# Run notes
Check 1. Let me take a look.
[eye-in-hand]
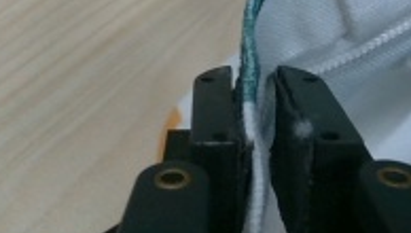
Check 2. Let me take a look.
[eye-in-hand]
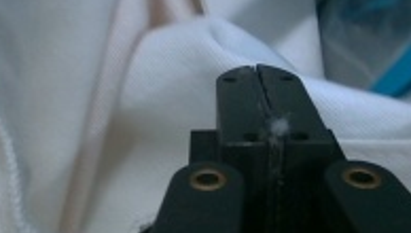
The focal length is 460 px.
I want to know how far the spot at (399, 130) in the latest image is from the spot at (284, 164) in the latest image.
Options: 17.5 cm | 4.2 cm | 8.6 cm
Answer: 4.2 cm
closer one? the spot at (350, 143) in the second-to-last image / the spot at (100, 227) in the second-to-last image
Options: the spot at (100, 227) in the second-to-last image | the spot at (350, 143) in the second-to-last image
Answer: the spot at (350, 143) in the second-to-last image
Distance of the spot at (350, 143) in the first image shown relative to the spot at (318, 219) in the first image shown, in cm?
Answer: 1.4 cm.
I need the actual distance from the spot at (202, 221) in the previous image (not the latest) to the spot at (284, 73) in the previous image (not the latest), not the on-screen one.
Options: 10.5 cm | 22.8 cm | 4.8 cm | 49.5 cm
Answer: 4.8 cm
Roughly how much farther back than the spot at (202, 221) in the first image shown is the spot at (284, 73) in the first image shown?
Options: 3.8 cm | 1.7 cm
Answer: 3.8 cm
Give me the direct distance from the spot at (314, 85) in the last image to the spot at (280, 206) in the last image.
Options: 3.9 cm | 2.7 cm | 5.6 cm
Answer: 3.9 cm
